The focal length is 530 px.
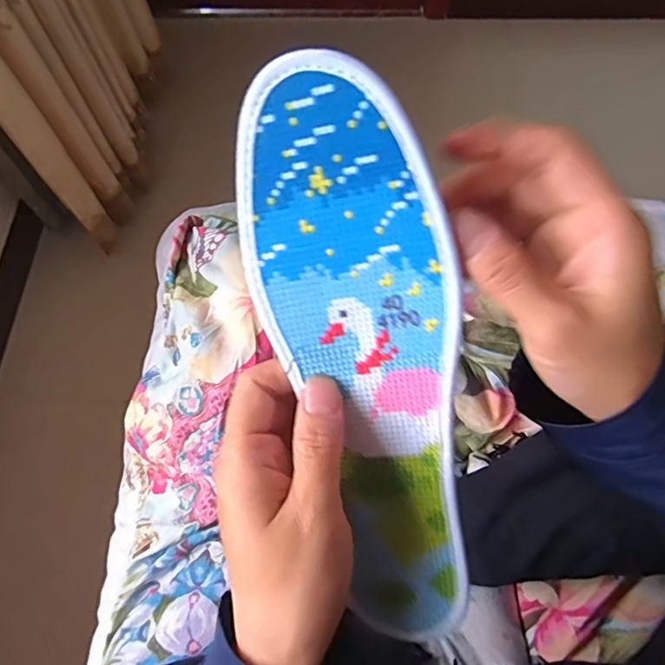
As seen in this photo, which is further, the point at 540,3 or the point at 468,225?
the point at 540,3

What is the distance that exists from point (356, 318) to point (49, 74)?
3.390 ft

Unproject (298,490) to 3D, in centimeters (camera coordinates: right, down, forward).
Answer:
(-1.3, 5.9, 20.0)

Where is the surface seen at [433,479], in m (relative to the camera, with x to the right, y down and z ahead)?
(0.042, 0.061, 0.222)

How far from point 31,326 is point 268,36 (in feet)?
3.639

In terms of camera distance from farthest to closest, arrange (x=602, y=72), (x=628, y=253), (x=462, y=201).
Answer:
(x=602, y=72)
(x=462, y=201)
(x=628, y=253)

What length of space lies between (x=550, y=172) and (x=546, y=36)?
5.415ft

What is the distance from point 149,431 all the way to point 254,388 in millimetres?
299

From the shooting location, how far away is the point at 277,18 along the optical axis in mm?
1610

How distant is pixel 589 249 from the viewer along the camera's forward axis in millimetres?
191

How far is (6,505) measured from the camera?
3.992ft

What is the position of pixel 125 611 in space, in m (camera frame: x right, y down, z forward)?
(-0.171, 0.231, 0.442)

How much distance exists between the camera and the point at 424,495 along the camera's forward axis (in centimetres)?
22.5

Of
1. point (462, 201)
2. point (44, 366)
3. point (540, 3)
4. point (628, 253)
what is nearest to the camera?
point (628, 253)

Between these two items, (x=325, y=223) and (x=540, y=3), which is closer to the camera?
(x=325, y=223)

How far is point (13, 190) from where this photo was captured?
120.9cm

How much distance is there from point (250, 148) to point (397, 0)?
169.2cm

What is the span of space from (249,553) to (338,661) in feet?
0.573

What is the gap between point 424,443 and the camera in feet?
0.723

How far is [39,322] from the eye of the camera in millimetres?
1320

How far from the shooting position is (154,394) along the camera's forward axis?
488 millimetres

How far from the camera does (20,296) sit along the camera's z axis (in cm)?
129.6

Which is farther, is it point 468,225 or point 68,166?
point 68,166
